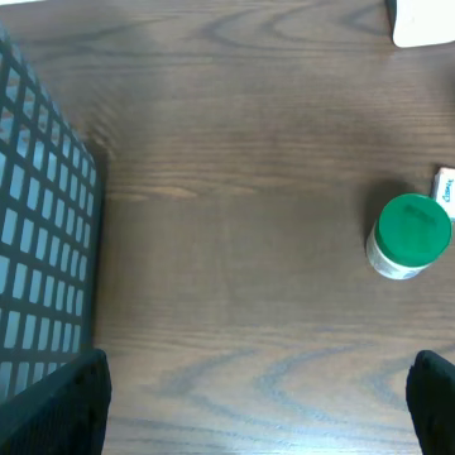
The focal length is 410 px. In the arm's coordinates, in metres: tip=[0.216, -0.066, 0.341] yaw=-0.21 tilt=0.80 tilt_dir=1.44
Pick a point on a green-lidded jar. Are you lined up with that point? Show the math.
Green-lidded jar: at (411, 233)
Going straight down, the gripper lands at: (281, 375)
Error right in the image ≈ 0.119 m
Error up in the image ≈ 0.121 m
Image right, in the arm's axes = (cos(yaw), sin(yaw)) = (cos(-0.21), sin(-0.21)) = (0.978, -0.208)
Image up, in the arm's axes = (-sin(yaw), cos(yaw)) = (0.208, 0.978)
Move = error right × image right + error up × image up = 0.119 × (0.978, -0.208) + 0.121 × (0.208, 0.978) = (0.142, 0.094) m
Target = tip + move = (0.216, -0.066) + (0.142, 0.094) = (0.358, 0.028) m
Length of the move = √(0.142² + 0.094²) = 0.170 m
Lined up (within 0.02 m)? 0.170 ≥ 0.02, so no
